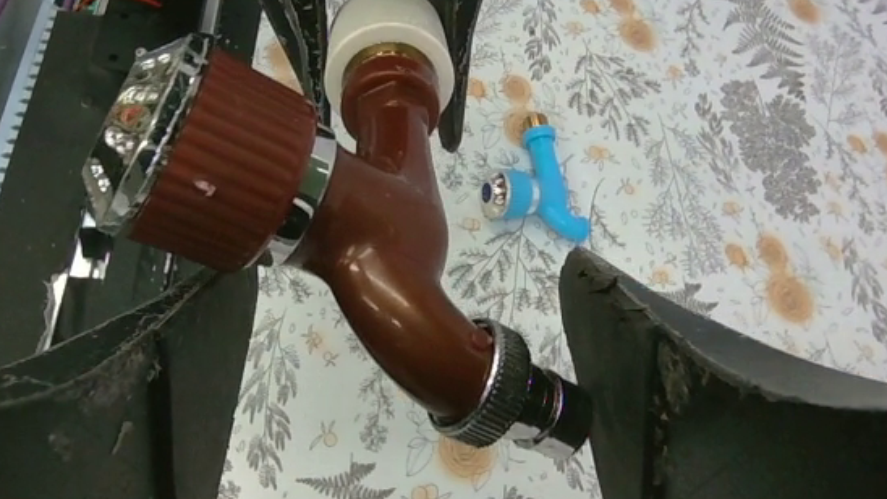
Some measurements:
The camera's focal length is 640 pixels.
If they were exactly equal in size, which would fill more of the frame: the white fitting seen at (384,12) or the blue faucet seen at (510,195)?
Options: the white fitting | the blue faucet
the white fitting
Suppose the wrist-camera picture is spun 180 degrees. Of the blue faucet seen at (510,195) or the white fitting seen at (384,12), which ends up closer to the image's top?
Options: the blue faucet | the white fitting
the blue faucet
Suppose the lens is sharp at the distance of the blue faucet seen at (510,195). Is the white fitting seen at (384,12) blurry from being in front of the focus or behind the focus?
Options: behind the focus | in front of the focus
in front of the focus
